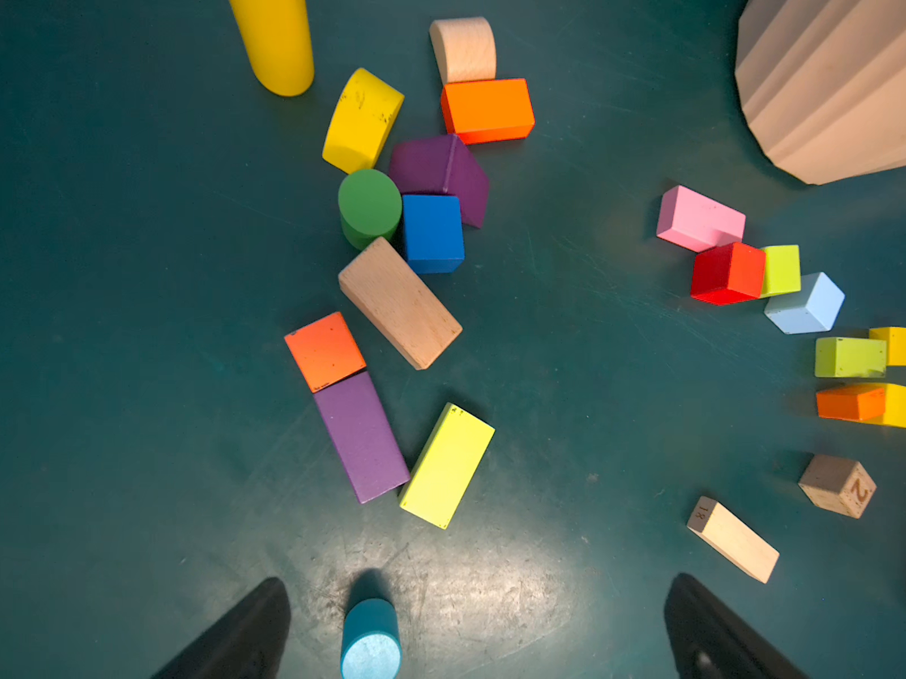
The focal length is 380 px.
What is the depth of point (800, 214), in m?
0.299
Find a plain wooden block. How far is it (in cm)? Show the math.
Location: (384, 288)
Endpoints: (376, 326), (423, 283)
Size in pixels = sqrt((423 - 376)^2 + (326 - 283)^2) = 64 px
Physical size: about 3.1 cm
Depth = focal length * physical size / size in pixels = 380 * 3.1 / 64 = 18.4 cm
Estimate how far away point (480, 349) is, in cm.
23.0
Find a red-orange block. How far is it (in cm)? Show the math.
Location: (486, 107)
Endpoints: (443, 115), (531, 105)
Size in pixels = sqrt((531 - 443)^2 + (115 - 105)^2) = 89 px
Physical size: about 5.2 cm
Depth = focal length * physical size / size in pixels = 380 * 5.2 / 89 = 22.2 cm
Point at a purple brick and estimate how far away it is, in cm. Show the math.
Location: (350, 406)
Endpoints: (339, 382), (386, 491)
Size in pixels = sqrt((386 - 339)^2 + (491 - 382)^2) = 119 px
Physical size: about 5.9 cm
Depth = focal length * physical size / size in pixels = 380 * 5.9 / 119 = 18.8 cm
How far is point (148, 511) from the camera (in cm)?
18.6
